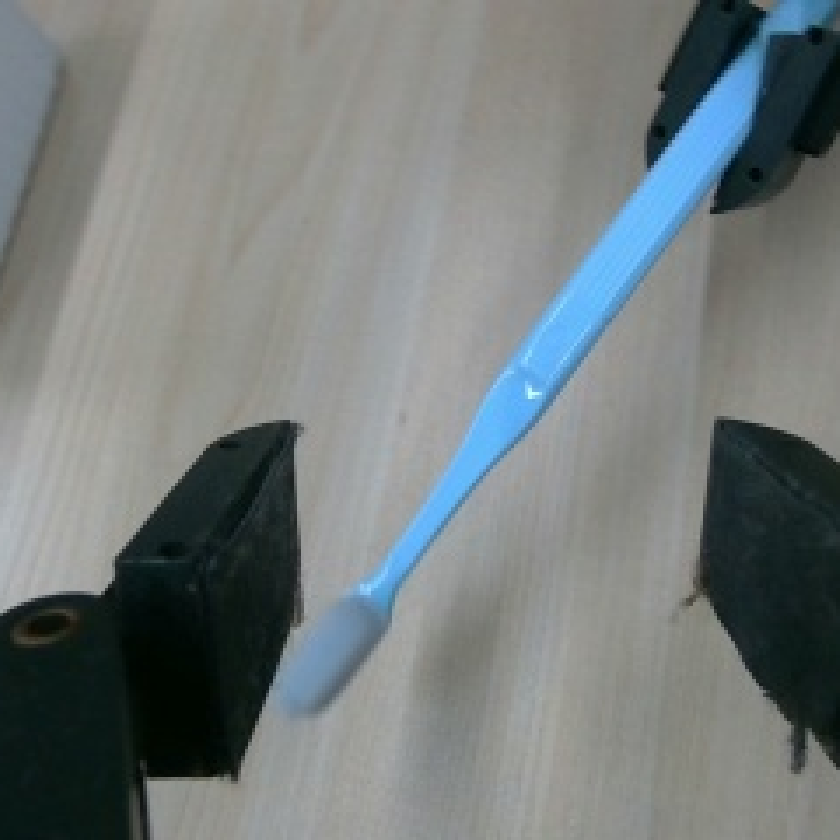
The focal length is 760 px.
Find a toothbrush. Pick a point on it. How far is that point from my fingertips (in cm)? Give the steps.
Where the fingertips would meet: pixel (509, 470), depth ≈ 11.4 cm
Toothbrush: pixel (687, 166), depth ≈ 15.9 cm
Ahead = object depth − fingertip depth = 15.9 − 11.4 = 4.5 cm
Right of the fingertips ≈ 4.1 cm
Down from the fingertips ≈ -6.1 cm
Total distance = √(ahead² + right² + down²) = √(4.5² + 4.1² + (-6.1)²) = 8.6 cm
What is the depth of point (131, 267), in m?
0.261
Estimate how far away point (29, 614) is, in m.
0.068
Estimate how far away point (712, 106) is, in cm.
15.9
